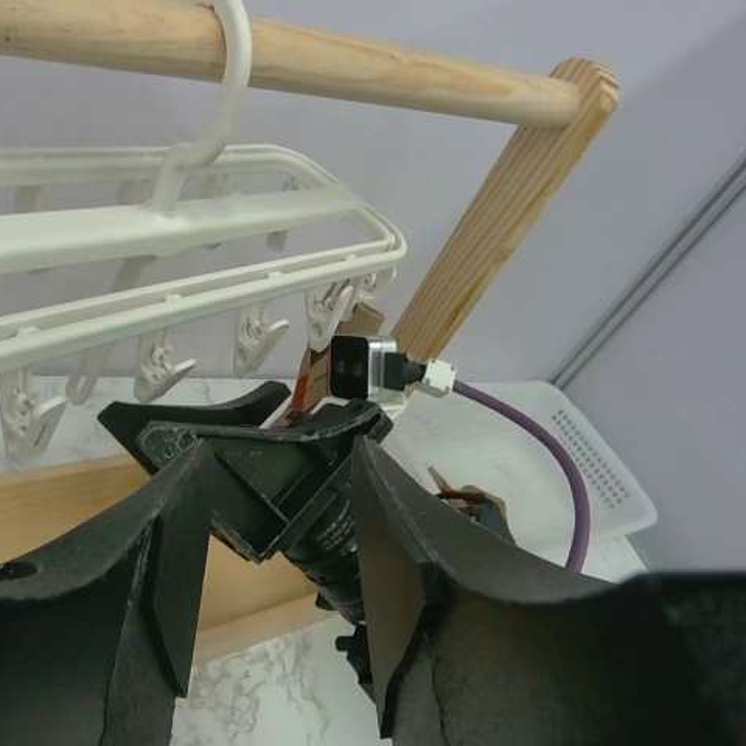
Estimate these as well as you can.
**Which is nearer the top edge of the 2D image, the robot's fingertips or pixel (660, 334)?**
pixel (660, 334)

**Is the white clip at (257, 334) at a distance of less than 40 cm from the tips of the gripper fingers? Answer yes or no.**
yes

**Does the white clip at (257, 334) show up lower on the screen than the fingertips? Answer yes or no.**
no

